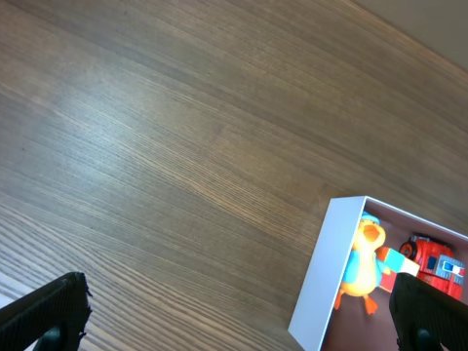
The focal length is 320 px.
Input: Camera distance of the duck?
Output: Approximately 0.371 m.
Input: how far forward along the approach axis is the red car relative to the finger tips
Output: Approximately 0.259 m.
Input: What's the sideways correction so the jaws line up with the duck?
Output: Should be 0.146 m to the right.
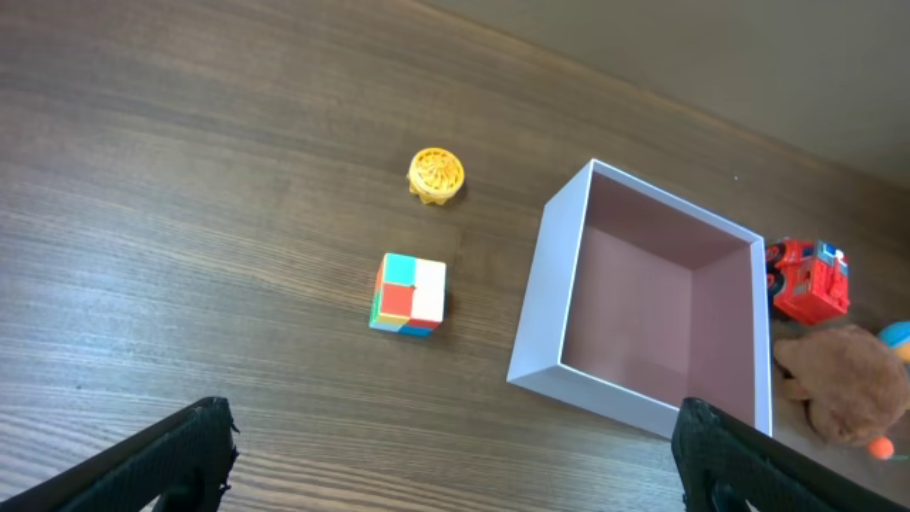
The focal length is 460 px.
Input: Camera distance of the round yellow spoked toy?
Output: Approximately 0.433 m.
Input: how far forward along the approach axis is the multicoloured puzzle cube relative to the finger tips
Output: Approximately 0.234 m.
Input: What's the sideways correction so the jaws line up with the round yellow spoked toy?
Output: Should be 0.017 m to the left.
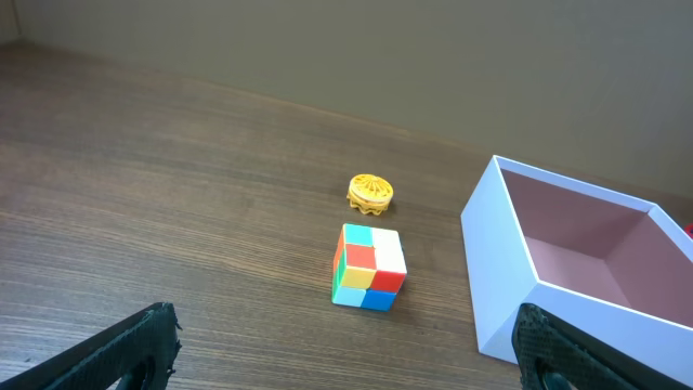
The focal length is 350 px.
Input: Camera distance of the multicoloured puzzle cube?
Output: Approximately 0.271 m.
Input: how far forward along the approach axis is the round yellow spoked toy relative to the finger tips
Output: Approximately 0.284 m.
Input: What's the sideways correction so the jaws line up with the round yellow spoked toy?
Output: Should be 0.026 m to the right.
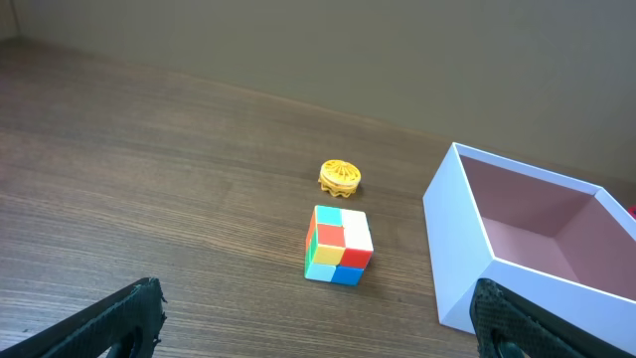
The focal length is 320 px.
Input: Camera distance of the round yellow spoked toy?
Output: Approximately 0.395 m.
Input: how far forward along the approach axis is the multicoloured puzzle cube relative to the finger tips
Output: Approximately 0.148 m.
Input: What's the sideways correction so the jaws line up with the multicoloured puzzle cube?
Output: Should be 0.018 m to the right.
